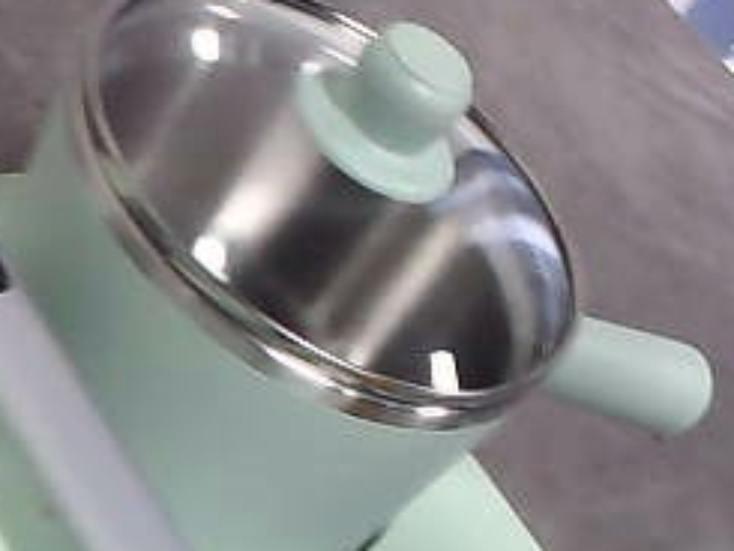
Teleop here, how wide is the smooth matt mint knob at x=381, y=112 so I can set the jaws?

4.1 centimeters, roughly.

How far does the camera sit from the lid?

It's roughly 35.3 centimeters from the lens.

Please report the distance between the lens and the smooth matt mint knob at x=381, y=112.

Roughly 34.8 centimeters.

